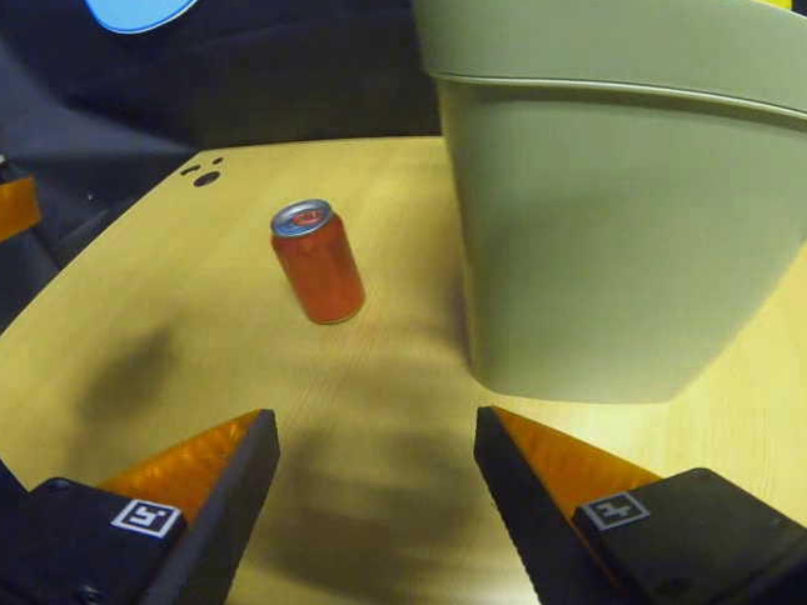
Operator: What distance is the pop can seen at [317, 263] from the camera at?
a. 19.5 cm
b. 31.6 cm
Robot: b
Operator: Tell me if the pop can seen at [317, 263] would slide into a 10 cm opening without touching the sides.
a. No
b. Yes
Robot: b
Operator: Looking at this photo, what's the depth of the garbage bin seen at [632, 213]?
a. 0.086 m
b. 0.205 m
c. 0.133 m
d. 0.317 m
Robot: c
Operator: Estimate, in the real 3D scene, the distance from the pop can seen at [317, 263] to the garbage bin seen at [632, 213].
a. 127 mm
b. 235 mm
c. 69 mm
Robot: b
